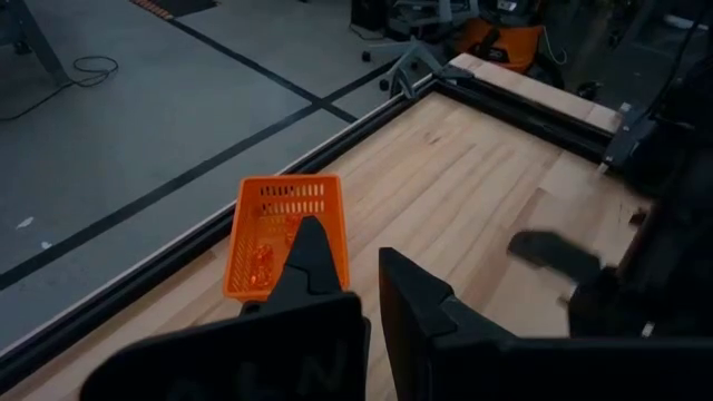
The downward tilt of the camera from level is 47°.
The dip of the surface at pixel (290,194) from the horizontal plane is 81°.
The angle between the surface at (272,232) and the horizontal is 8°.
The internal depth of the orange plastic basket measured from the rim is 55 millimetres.
